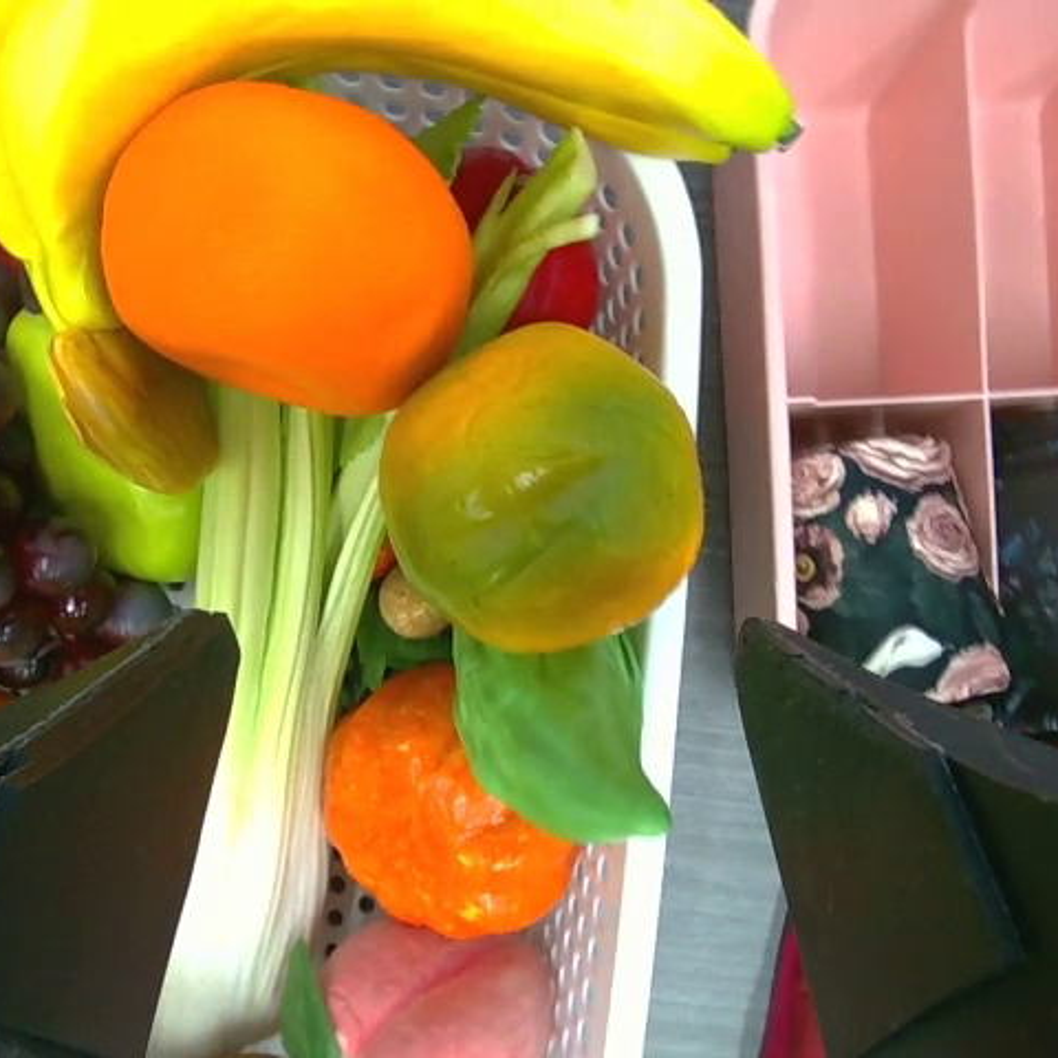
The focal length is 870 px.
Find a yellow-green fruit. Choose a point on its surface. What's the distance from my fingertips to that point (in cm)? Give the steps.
Where the fingertips would meet: at (482, 640), depth ≈ 14.9 cm
Yellow-green fruit: at (541, 472), depth ≈ 14.3 cm
Ahead = object depth − fingertip depth = 14.3 − 14.9 = -0.6 cm
Right of the fingertips ≈ 1.0 cm
Down from the fingertips ≈ -2.8 cm
Straight-line distance = √(ahead² + right² + down²) = √((-0.6)² + 1.0² + (-2.8)²) = 3.0 cm
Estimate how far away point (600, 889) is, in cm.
23.5
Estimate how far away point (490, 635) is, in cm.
15.6
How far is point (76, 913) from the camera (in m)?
0.093
